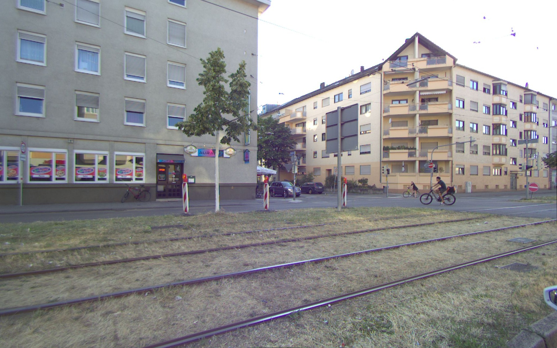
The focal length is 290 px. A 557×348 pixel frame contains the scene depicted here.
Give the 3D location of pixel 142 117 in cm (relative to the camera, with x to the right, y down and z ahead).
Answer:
(-887, -362, 1828)

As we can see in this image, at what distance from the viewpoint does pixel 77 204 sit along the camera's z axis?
14810 mm

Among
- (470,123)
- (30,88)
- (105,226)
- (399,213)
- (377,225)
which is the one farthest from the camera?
(470,123)

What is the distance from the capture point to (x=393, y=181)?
118 feet

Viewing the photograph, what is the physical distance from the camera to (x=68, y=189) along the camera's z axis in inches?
640

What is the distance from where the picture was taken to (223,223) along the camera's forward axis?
27.6 feet

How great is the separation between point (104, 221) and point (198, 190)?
1220 cm

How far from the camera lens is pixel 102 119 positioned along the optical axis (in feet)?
55.9

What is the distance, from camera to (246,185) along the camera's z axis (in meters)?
22.1

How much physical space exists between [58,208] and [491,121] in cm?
4980

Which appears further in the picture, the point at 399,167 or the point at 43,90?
the point at 399,167

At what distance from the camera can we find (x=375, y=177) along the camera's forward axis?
38.5m

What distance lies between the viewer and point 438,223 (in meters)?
9.10

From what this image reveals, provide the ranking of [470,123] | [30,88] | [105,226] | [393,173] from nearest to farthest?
[105,226]
[30,88]
[393,173]
[470,123]

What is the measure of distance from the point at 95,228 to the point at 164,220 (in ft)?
6.03

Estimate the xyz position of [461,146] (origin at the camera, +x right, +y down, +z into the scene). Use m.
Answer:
(23.87, -3.72, 37.57)

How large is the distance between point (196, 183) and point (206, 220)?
472 inches

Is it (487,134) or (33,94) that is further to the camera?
(487,134)

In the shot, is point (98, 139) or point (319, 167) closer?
point (98, 139)

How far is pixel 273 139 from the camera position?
1838 inches

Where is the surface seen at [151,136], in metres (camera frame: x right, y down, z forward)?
(-8.33, -2.47, 18.48)

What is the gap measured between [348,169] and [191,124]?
36188 mm

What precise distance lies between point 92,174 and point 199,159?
6346 millimetres
